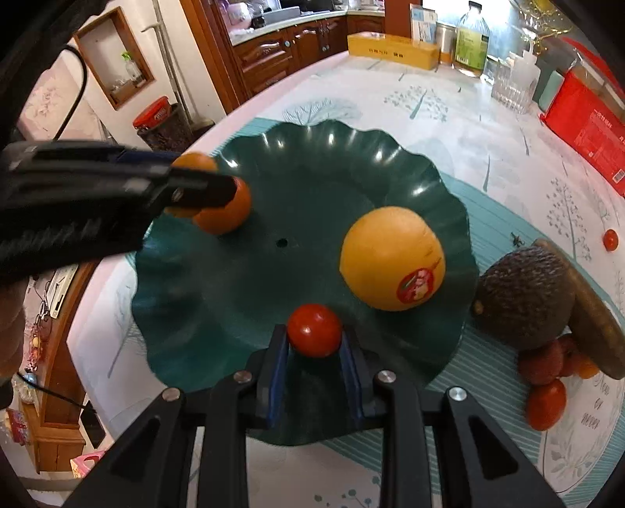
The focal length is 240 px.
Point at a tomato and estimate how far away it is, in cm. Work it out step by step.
Pixel: (315, 330)
Opposite edges: (286, 330), (342, 330)
Size in pixels = 342 - 286 = 56 px
True size ~ 2.7 cm
Depth = focal length * true size / size in pixels = 240 * 2.7 / 56 = 11.6 cm
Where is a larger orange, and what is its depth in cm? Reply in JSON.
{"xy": [391, 258], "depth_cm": 10.0}
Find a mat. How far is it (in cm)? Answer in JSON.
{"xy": [481, 364], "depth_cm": 11.6}
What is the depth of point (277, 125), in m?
0.191
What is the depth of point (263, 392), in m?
0.074
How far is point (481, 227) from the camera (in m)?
0.154
